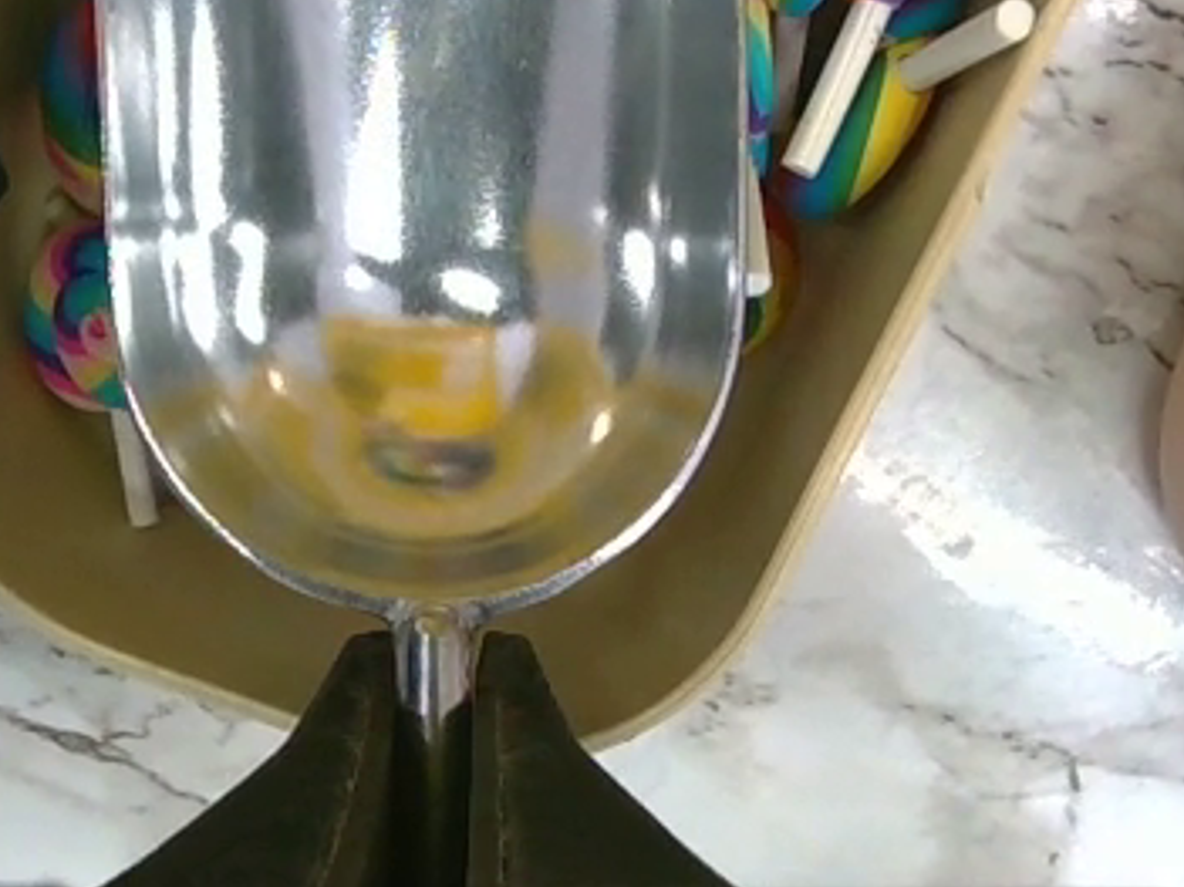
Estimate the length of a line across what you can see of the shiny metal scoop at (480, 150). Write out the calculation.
Actual size ~ 5.9 cm
Opposite edges: (106, 150), (740, 150)
Size in pixels = 740 - 106 = 634 px
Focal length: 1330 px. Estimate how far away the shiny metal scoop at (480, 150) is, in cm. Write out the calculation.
Depth = focal length * actual size / size in pixels = 1330 * 5.9 / 634 = 12.4 cm
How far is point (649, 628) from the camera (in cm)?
15.1
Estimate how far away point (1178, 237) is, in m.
0.159
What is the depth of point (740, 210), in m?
0.124
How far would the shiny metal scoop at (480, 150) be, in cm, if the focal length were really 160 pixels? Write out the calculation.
Depth = focal length * actual size / size in pixels = 160 * 5.9 / 634 = 1.5 cm
